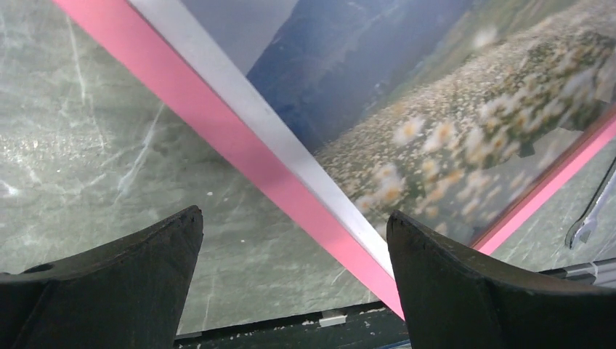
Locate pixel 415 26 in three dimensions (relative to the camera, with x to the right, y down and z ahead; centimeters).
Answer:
(6.6, -9.2, 19.1)

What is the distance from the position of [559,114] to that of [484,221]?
0.391 ft

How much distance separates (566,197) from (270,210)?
373 millimetres

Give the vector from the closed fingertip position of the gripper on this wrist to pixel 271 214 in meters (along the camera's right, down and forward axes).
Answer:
(-0.019, 0.009, 0.069)

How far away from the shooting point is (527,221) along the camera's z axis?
36.1cm

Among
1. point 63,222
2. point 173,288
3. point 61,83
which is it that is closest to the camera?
point 173,288

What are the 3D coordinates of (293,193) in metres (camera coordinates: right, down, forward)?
(-0.009, 0.011, 0.208)

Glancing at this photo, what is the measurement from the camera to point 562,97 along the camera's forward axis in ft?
0.912

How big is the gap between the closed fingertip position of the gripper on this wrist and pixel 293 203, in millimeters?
63

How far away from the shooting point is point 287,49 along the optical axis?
167 mm

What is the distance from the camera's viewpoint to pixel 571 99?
284 mm

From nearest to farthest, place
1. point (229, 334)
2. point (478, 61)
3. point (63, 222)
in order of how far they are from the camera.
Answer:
point (63, 222) → point (478, 61) → point (229, 334)

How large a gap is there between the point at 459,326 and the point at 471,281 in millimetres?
14

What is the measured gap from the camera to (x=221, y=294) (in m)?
0.230

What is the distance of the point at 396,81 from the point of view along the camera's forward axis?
20.3cm

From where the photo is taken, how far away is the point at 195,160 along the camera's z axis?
7.14 inches

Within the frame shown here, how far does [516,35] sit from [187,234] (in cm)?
25.7

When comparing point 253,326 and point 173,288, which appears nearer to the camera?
point 173,288

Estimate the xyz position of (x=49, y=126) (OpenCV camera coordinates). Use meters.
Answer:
(-0.123, -0.024, 0.147)

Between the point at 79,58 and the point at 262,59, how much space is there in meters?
0.084

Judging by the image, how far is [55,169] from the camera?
0.156 meters

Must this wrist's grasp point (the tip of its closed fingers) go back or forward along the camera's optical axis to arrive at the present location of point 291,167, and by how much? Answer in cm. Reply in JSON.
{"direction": "forward", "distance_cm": 4.8}

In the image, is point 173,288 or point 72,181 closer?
point 173,288

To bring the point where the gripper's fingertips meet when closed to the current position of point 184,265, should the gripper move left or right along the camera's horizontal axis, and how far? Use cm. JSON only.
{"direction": "left", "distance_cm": 4.4}

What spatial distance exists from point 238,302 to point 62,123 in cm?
16.6

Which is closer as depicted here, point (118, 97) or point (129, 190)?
point (118, 97)

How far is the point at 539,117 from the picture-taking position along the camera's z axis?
0.906 ft
